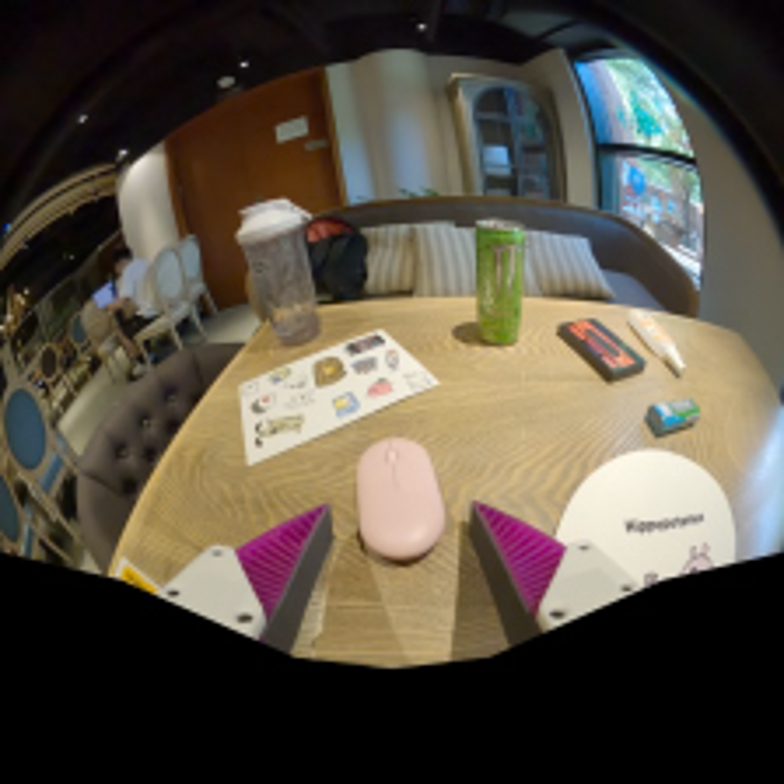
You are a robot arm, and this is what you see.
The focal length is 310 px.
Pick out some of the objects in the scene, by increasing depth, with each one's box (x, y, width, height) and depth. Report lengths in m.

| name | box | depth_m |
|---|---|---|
| pink computer mouse | [357, 438, 87, 122] | 0.201 |
| green can | [476, 220, 49, 126] | 0.286 |
| clear plastic cup | [238, 200, 80, 146] | 0.325 |
| black rectangular case | [556, 318, 88, 64] | 0.332 |
| white sticker sheet | [238, 329, 200, 137] | 0.333 |
| striped pillow | [525, 231, 91, 70] | 0.946 |
| gray sofa | [318, 196, 382, 119] | 0.988 |
| striped pillow | [413, 228, 129, 70] | 1.048 |
| black backpack | [304, 217, 64, 84] | 1.182 |
| striped pillow | [360, 224, 56, 70] | 1.212 |

